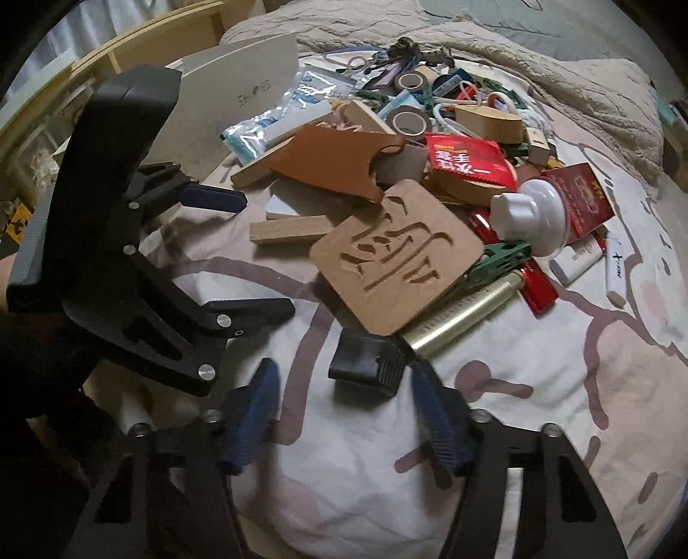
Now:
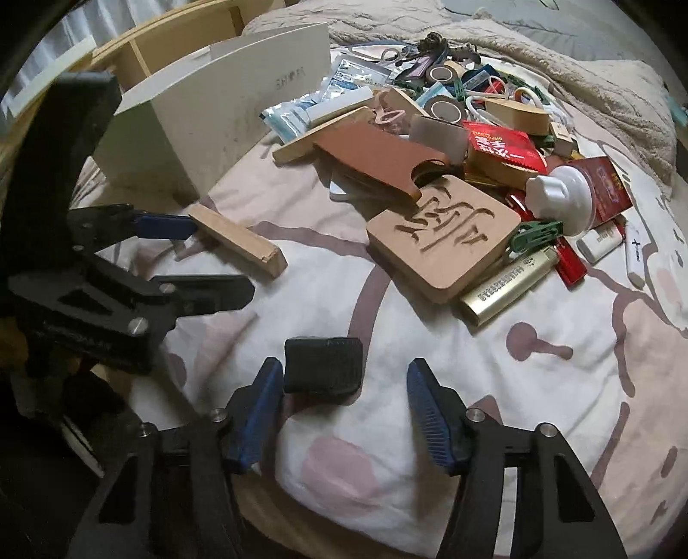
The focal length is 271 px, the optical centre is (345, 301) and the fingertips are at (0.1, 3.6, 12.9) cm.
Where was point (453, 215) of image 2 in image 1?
[405, 241]
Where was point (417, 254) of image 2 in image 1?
[360, 294]
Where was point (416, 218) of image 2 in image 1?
[363, 244]
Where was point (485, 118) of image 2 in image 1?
[453, 127]
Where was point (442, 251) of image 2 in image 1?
[388, 290]
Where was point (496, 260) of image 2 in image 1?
[448, 292]
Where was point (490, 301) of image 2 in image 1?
[434, 333]
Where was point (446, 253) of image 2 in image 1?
[392, 294]
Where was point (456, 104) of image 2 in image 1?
[422, 114]
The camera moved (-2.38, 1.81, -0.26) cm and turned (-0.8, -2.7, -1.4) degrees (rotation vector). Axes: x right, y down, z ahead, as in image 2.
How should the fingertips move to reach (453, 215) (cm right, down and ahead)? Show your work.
Same point in image 1: (405, 241)
Lens distortion: too large to triangulate
Depth by eye ~ 13.6 cm
Right of the camera ~ 5.9 cm
Down from the camera ~ -4.8 cm
Offset = (right, down, depth) - fingertips = (5.9, -4.8, 13.6) - (0.1, 3.6, 12.9) = (5.8, -8.4, 0.7) cm
Would the fingertips close on that exact spot? no
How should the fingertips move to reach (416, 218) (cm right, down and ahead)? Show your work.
Same point in image 1: (363, 244)
Lens distortion: too large to triangulate
Depth by eye ~ 14.0 cm
Right of the camera ~ 3.9 cm
Down from the camera ~ -4.5 cm
Offset = (right, down, depth) - fingertips = (3.9, -4.5, 14.0) - (0.1, 3.6, 12.9) = (3.8, -8.1, 1.1) cm
Would the fingertips close on that exact spot? no
